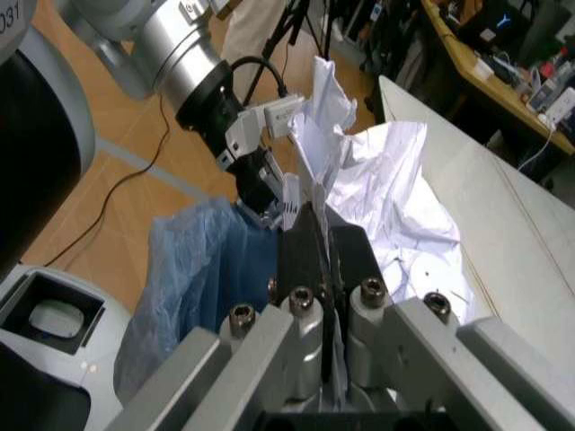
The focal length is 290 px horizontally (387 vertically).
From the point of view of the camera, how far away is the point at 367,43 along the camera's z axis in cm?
274.3

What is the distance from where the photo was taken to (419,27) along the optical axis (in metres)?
2.030

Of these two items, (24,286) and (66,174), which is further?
(24,286)

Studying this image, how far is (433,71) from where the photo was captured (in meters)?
1.928

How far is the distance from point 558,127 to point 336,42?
1814 mm

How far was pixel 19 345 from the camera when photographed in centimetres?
58.0

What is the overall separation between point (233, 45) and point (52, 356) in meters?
1.023

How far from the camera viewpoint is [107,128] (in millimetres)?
1209

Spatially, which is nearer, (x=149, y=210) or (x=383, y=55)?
(x=149, y=210)

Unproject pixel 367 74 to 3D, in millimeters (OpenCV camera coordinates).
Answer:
(760, -981, 2683)

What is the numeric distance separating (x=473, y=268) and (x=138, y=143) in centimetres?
124.9

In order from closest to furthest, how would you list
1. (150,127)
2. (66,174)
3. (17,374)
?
(66,174) < (17,374) < (150,127)

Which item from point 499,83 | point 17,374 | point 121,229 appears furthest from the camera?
point 499,83

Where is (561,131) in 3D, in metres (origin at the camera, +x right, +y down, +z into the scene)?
(1.559, -0.358, 1.629)

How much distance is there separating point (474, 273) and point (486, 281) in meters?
0.024

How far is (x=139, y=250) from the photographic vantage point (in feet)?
3.293

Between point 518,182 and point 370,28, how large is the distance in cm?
229.6

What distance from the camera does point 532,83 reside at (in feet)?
5.151

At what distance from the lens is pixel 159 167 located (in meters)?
1.220

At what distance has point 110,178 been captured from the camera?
3.607 ft

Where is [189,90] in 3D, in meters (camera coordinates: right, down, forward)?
(-0.103, -0.100, 0.307)

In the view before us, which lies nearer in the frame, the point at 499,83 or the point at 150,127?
the point at 150,127

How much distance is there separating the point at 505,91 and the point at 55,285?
6.638ft
